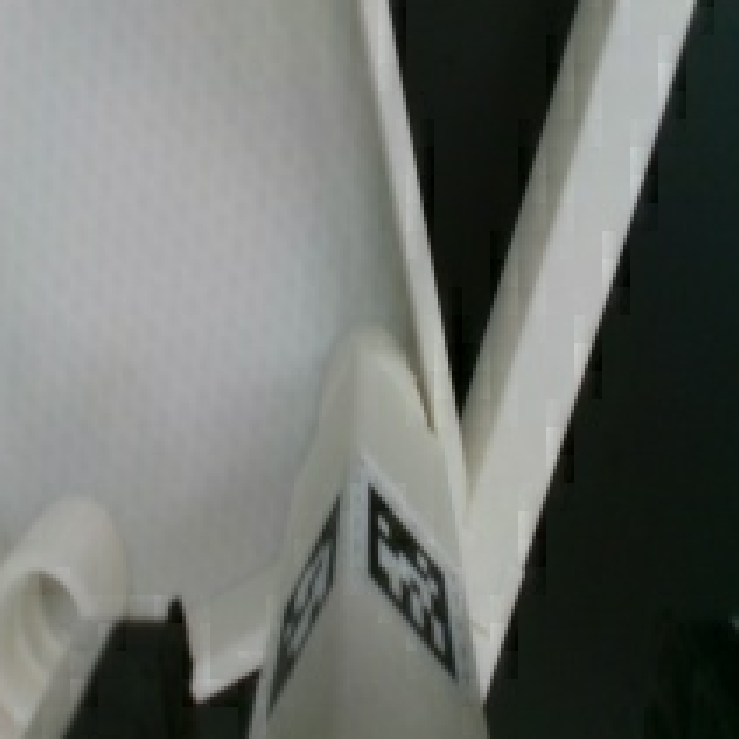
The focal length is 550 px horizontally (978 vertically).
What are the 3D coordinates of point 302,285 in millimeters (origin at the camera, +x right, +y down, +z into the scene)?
(-22, -15, 181)

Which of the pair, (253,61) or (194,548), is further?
(194,548)

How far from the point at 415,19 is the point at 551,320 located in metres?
0.068

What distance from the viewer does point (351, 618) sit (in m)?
0.085

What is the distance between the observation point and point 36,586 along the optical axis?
182 mm

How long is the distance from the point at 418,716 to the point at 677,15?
5.17 inches

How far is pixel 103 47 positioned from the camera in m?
0.168

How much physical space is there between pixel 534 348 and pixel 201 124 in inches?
4.24

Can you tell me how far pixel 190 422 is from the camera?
0.607 feet

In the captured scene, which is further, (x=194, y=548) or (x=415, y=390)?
(x=194, y=548)

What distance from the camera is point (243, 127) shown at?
17.3 cm

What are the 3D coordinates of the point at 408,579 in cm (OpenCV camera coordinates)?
(0.7, 2.2, 10.4)

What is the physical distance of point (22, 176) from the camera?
0.563 ft

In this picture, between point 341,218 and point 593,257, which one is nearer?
point 593,257

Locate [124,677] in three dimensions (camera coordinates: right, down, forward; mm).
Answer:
(-33, 23, 76)

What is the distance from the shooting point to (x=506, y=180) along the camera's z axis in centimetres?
18.2

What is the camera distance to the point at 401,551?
0.355ft

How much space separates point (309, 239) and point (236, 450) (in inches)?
1.86

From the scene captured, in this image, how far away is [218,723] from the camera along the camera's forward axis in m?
0.203

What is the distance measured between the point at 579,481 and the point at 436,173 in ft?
0.269

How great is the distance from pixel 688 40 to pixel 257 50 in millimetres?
139
